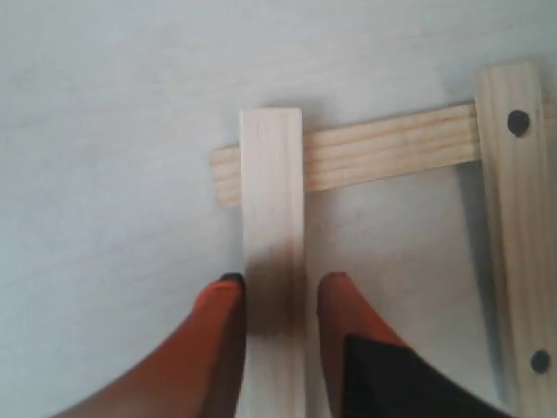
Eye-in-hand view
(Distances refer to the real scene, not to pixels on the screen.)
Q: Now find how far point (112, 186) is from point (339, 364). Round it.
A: That's roughly 8 cm.
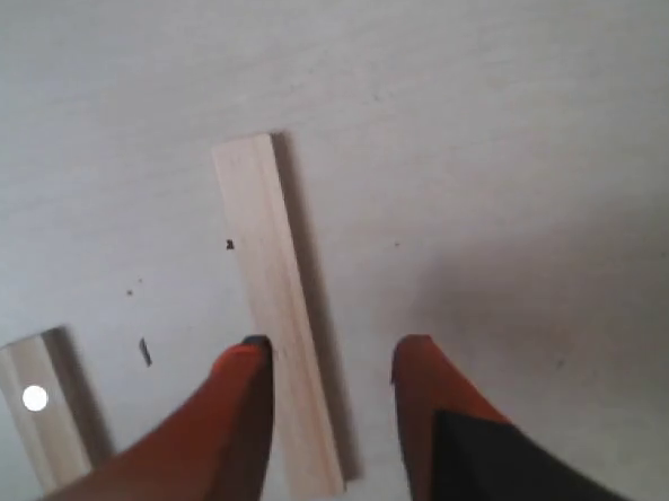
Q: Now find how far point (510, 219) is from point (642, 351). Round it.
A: That's roughly 6 cm.
